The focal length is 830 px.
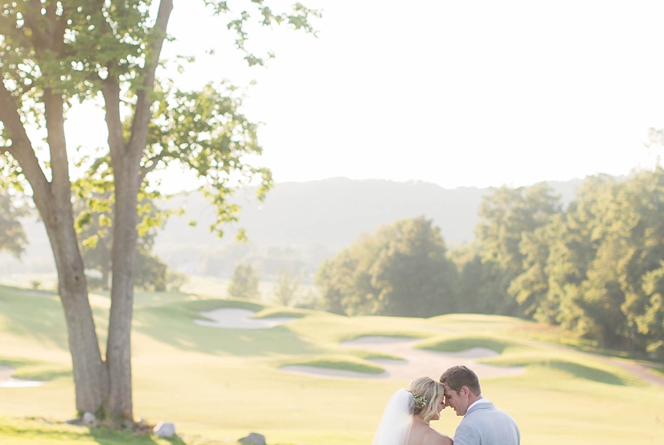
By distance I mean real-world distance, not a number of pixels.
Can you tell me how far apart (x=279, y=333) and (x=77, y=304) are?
29092mm

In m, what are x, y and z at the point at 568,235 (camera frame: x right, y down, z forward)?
(16.87, 0.97, 61.04)

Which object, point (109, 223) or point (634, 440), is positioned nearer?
point (109, 223)

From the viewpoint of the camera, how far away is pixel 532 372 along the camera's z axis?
1419 inches

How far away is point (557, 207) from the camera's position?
80749 millimetres

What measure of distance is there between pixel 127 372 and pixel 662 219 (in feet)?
141

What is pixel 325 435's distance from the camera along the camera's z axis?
20588 millimetres

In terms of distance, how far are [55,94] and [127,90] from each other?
58.7 inches

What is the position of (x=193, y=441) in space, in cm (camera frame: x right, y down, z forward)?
(-293, 463, 1726)

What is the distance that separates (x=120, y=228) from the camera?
17.5 m

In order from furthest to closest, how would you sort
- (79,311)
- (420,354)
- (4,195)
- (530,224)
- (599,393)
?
(530,224) → (4,195) → (420,354) → (599,393) → (79,311)

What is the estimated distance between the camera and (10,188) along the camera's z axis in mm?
19521

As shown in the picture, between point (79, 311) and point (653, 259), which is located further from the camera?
point (653, 259)

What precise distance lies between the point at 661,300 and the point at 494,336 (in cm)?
957

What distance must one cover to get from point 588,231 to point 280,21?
4906 cm

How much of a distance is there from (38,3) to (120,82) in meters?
2.15

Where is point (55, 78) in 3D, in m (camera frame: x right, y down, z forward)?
(-4.81, -2.51, 14.28)

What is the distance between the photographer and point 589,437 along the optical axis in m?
24.3

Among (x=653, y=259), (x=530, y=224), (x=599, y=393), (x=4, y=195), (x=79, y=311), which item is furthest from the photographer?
(x=530, y=224)

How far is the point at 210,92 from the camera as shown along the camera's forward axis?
741 inches

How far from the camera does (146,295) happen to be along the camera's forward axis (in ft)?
187

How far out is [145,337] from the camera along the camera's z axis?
41.0 m

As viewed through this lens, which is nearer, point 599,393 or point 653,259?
point 599,393
